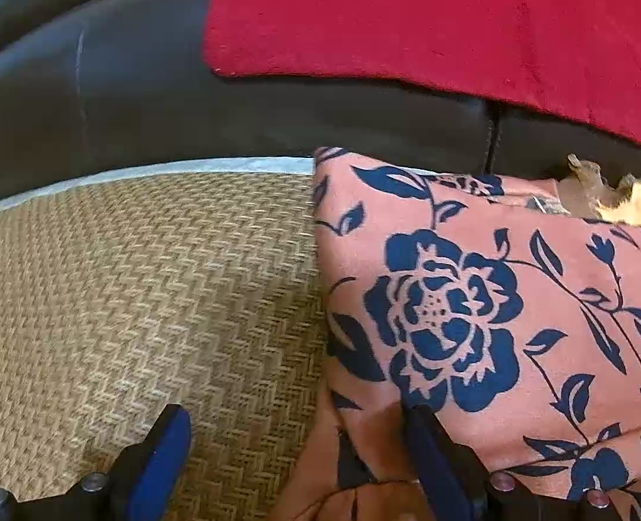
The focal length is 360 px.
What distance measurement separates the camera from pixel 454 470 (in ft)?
0.249

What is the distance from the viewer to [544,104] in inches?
9.90

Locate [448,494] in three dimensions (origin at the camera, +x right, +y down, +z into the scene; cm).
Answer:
(3.4, 5.7, 7.2)

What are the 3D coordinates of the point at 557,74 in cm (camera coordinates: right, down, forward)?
(20.7, -17.0, 23.5)

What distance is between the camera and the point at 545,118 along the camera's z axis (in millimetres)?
261

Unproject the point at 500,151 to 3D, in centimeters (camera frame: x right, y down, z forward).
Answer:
(16.0, -10.1, 28.4)

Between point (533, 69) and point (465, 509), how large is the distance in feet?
1.056

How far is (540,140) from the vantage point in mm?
271

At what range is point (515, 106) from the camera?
0.864 feet

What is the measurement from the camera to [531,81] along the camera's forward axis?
0.245 m

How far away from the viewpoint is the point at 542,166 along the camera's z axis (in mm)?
283

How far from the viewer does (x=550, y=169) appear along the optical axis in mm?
282

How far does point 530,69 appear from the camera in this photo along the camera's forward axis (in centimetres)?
24.0
